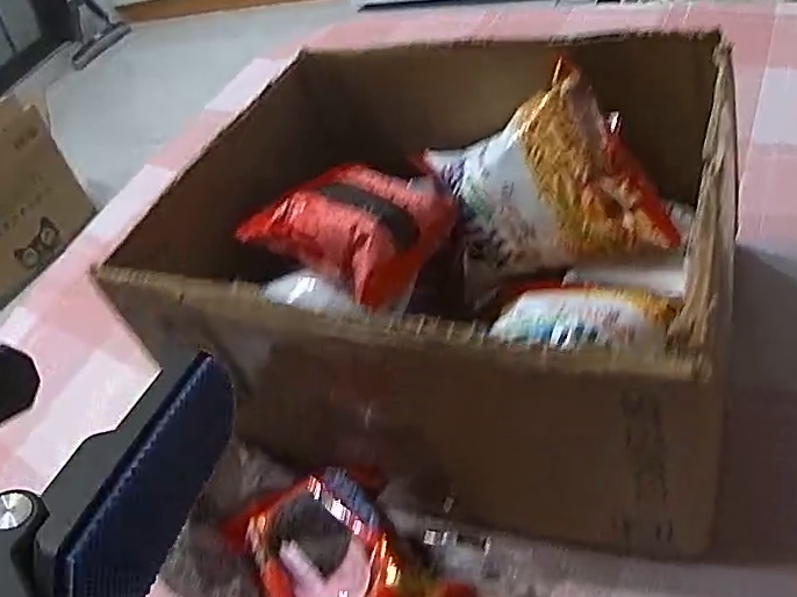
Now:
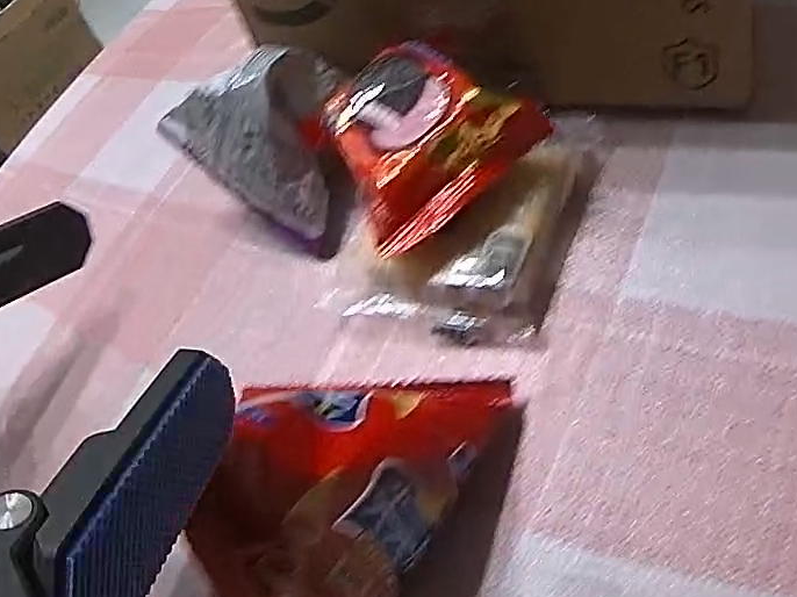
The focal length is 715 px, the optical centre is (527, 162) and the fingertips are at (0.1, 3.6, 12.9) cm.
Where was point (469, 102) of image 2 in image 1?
[394, 586]
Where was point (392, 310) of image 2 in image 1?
out of view
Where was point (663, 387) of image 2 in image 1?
out of view
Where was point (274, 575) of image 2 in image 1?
out of view
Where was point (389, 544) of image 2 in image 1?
out of view
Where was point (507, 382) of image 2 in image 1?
out of view
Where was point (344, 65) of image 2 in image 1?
[269, 452]
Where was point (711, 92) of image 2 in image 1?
[665, 544]
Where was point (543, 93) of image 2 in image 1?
[480, 514]
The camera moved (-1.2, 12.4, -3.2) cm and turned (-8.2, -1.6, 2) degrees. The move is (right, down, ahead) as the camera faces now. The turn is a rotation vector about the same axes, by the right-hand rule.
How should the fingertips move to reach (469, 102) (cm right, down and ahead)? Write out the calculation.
Same point in image 1: (394, 586)
Lens distortion: too large to triangulate
Estimated depth ≈ 24.0 cm
Right of the camera = (x - centre x) * depth / focal length = (469 - 527) * 24.0 / 715 = -1.9 cm
Down from the camera = (y - centre y) * depth / focal length = (102 - 162) * 24.0 / 715 = -2.0 cm
From the fingertips = (right, down, depth) - fingertips = (-1.9, -2.0, 24.0) - (0.1, 3.6, 12.9) = (-2.0, -5.6, 11.1) cm
If I closed now, would that point be between the fingertips? no
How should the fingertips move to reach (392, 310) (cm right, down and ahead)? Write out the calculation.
Same point in image 1: out of view, so can't triangulate
Estimated depth ≈ 24.6 cm
Right of the camera ≈ -4.8 cm
Down from the camera ≈ 5.2 cm
From the fingertips = (right, down, depth) - fingertips = (-4.8, 5.2, 24.6) - (0.1, 3.6, 12.9) = (-4.9, 1.6, 11.7) cm
If I closed now, would that point be between the fingertips? no
